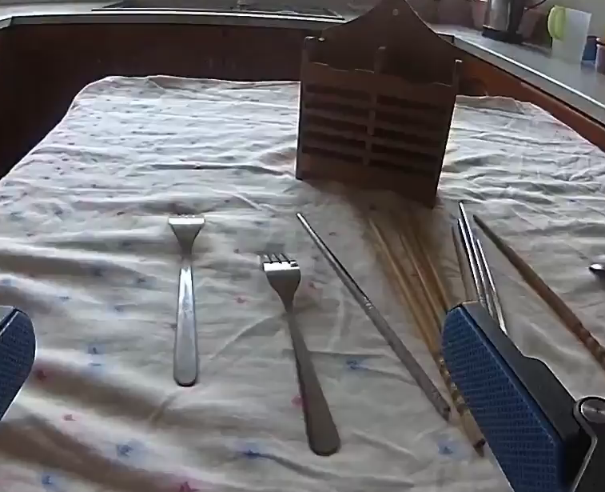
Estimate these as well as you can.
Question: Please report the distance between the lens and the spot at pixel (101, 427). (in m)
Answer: 0.213 m.

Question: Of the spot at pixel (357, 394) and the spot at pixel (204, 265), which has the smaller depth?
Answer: The spot at pixel (357, 394).

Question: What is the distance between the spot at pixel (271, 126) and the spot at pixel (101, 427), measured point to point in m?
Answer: 0.473 m.

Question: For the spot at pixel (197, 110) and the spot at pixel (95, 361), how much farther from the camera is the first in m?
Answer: 0.401 m.

